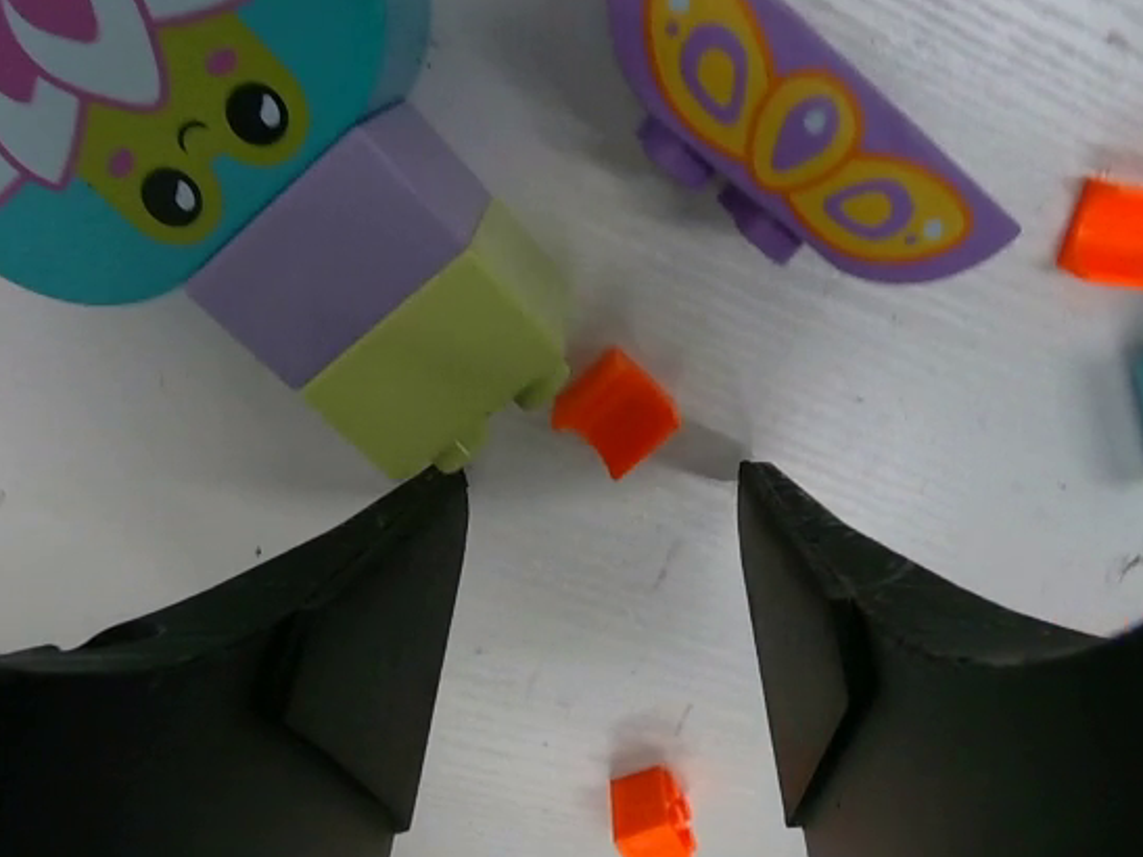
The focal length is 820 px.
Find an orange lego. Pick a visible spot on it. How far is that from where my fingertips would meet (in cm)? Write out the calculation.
Where the fingertips would meet: at (596, 479), depth ≈ 14.9 cm
Orange lego: at (1121, 226), depth ≈ 13.5 cm
Ahead = object depth − fingertip depth = 13.5 − 14.9 = -1.4 cm
Right of the fingertips ≈ 8.8 cm
Down from the fingertips ≈ -4.4 cm
Distance = √(ahead² + right² + down²) = √((-1.4)² + 8.8² + (-4.4)²) = 9.9 cm
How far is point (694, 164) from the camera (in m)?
0.103
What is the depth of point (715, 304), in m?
0.140
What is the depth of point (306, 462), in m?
0.148
